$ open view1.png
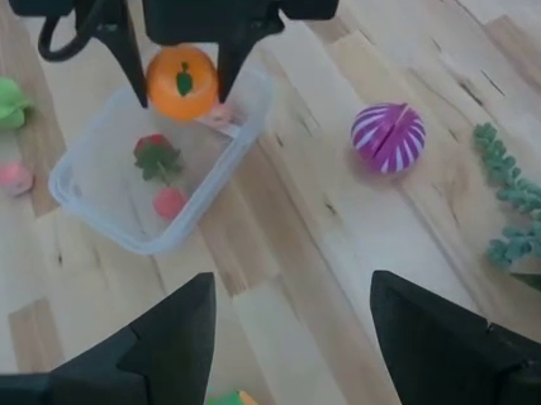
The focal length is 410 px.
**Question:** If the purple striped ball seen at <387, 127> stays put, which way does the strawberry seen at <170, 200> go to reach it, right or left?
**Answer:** right

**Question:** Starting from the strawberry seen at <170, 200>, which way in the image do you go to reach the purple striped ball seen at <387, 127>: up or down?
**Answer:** up

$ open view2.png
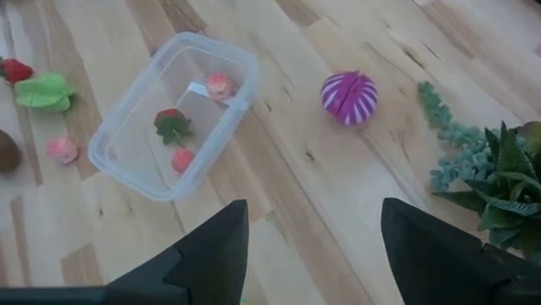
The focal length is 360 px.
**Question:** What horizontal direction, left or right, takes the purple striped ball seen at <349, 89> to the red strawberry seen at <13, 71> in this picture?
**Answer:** left

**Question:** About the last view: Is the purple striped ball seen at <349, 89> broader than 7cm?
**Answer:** nope

